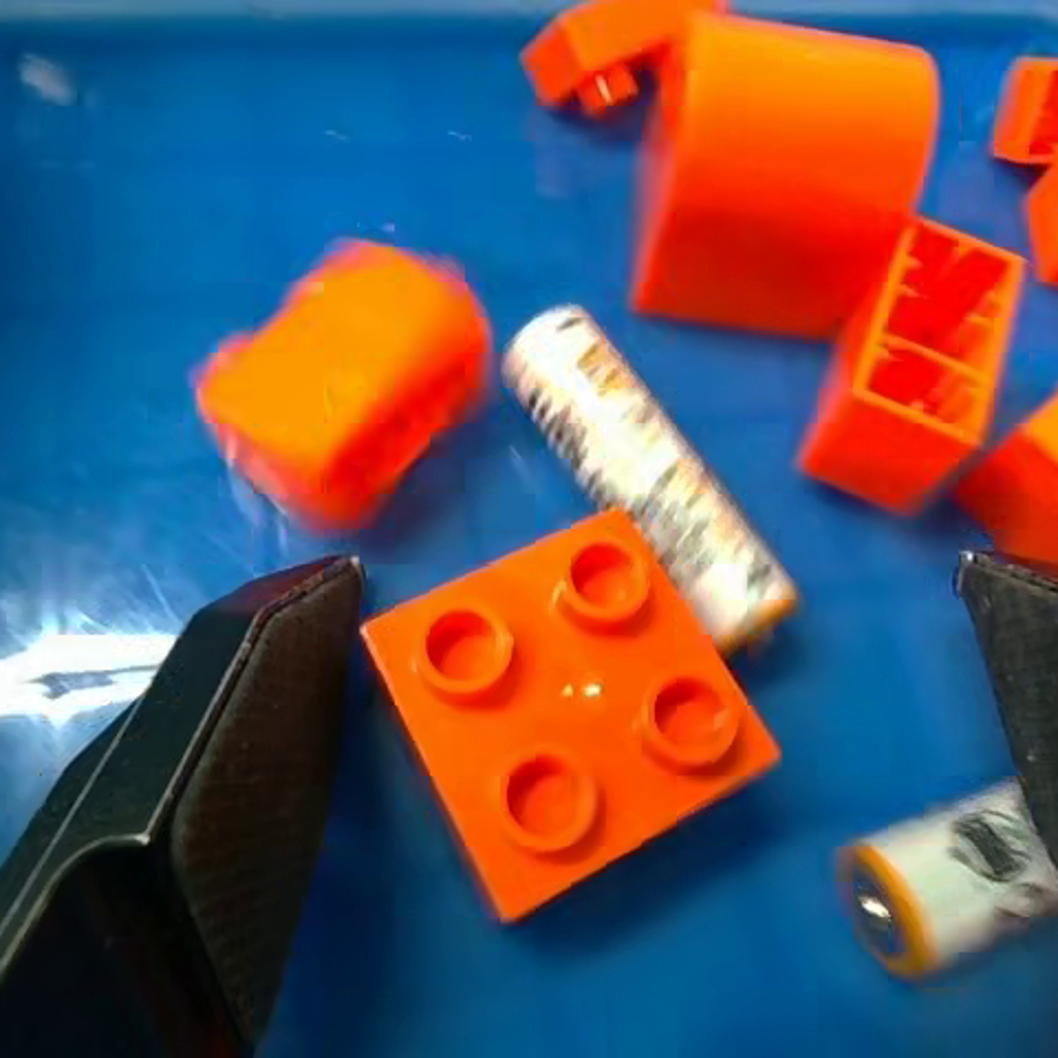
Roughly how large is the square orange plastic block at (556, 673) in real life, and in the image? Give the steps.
Actual span: about 3.2 cm
Endpoints: (500, 561), (641, 843)
Span in pixels = sqrt((641 - 500)^2 + (843 - 561)^2) = 315 px
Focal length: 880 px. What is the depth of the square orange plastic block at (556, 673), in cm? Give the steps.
Distance from the camera = focal length * actual span / span in pixels = 880 * 3.2 / 315 = 8.9 cm
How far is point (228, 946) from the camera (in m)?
0.06
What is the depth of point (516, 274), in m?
0.13
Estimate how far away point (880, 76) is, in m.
0.11
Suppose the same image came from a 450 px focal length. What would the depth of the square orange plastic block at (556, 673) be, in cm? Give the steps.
Distance from the camera = focal length * actual span / span in pixels = 450 * 3.2 / 315 = 4.6 cm
